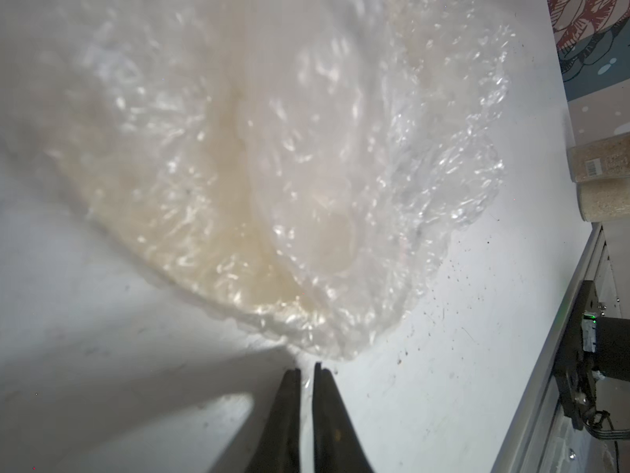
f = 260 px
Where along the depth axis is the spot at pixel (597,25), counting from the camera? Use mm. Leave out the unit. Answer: 453
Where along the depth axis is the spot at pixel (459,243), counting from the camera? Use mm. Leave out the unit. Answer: 180
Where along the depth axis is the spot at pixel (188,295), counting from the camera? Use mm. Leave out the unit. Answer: 77
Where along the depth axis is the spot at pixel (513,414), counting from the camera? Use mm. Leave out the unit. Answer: 208
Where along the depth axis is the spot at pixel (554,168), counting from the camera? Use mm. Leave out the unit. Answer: 351
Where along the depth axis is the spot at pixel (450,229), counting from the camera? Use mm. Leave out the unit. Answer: 173
